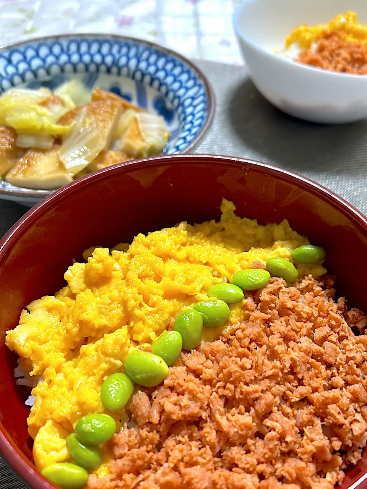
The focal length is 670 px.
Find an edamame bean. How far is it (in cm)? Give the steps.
Location: (145, 368)
Edges: (125, 360), (166, 376)
Apparent span = √((166 - 125)² + (376 - 360)²) = 44 px
Real span ≈ 1.4 cm
Depth = focal length × real span / apparent span = 670 × 1.4 / 44 = 21.3 cm
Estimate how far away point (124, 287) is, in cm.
23.8
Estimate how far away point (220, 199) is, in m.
0.272
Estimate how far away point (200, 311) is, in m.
0.234
